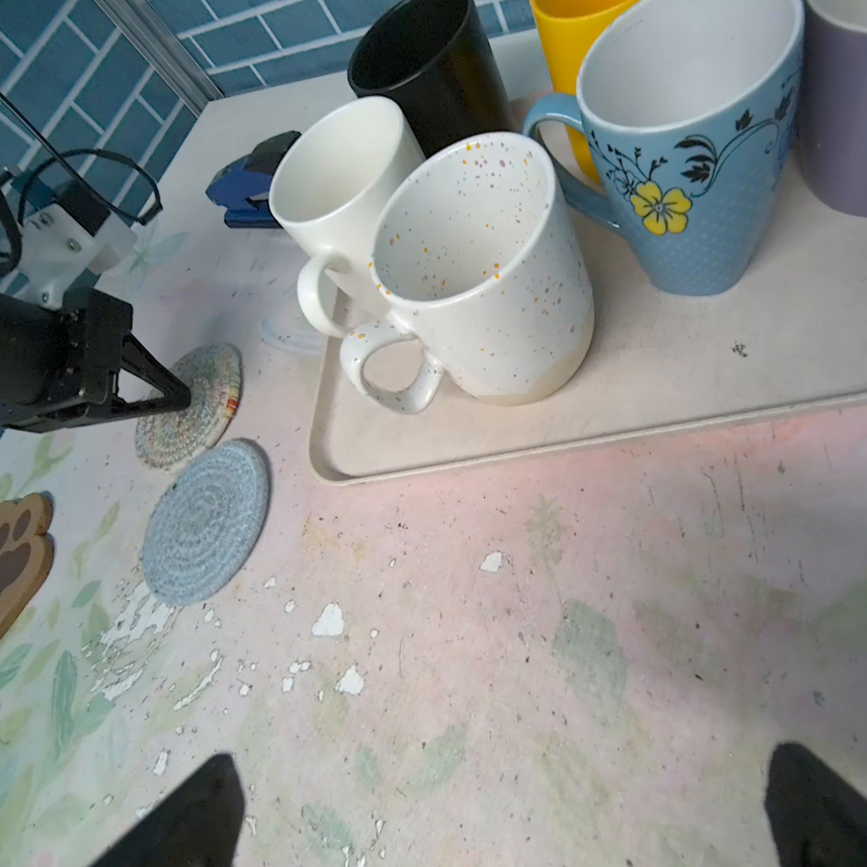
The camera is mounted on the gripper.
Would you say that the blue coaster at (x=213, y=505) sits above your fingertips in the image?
Yes.
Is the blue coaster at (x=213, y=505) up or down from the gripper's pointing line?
Shift down.
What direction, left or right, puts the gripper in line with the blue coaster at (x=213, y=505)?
Left for the blue coaster at (x=213, y=505).
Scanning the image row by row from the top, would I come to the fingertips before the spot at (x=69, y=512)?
No.
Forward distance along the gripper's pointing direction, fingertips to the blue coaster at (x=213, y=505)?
Estimated 26.0 cm.
